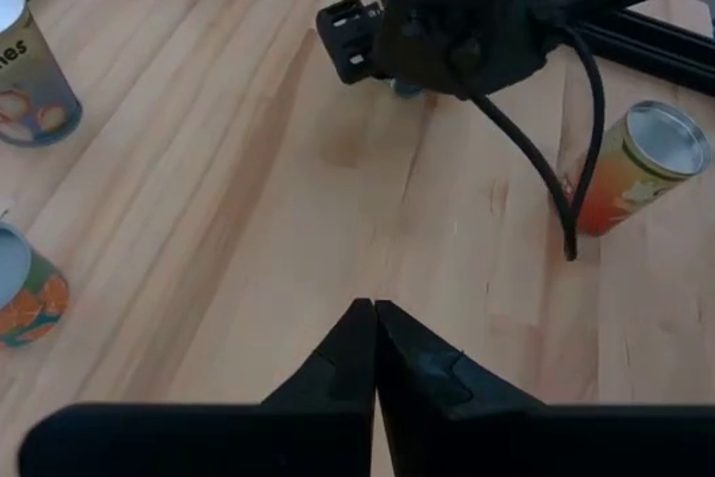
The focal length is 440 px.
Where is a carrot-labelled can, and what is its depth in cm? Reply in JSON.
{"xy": [656, 153], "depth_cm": 31.4}
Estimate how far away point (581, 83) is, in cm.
48.3
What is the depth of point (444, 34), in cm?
20.5
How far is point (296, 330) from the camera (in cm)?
31.9
